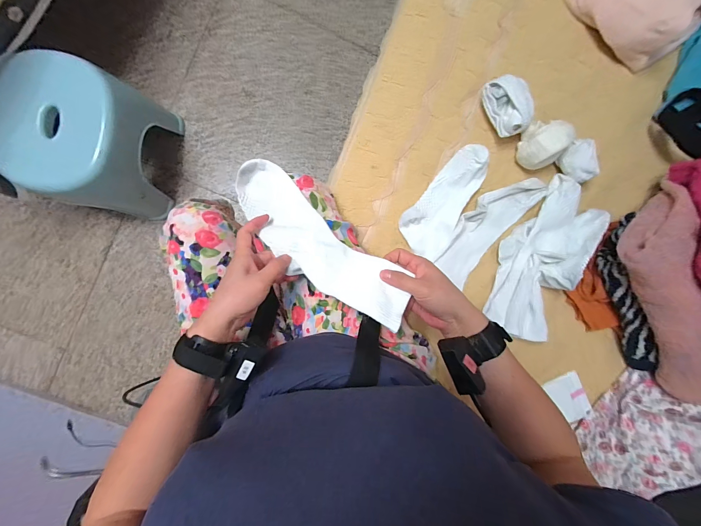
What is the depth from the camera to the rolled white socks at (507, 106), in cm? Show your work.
Opposite edges: (499, 76), (519, 133)
Actual size parallel to the image plane ≈ 10.2 cm
Apparent size = sqrt((519 - 499)^2 + (133 - 76)^2) = 60 px
Focal length ≈ 300 px
Depth = focal length * actual size / apparent size = 300 * 10.2 / 60 = 51.0 cm
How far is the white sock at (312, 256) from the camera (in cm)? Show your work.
Opposite edges: (236, 182), (402, 317)
Actual size parallel to the image plane ≈ 29.1 cm
Apparent size = sqrt((402 - 236)^2 + (317 - 182)^2) = 214 px
Depth = focal length * actual size / apparent size = 300 * 29.1 / 214 = 40.8 cm
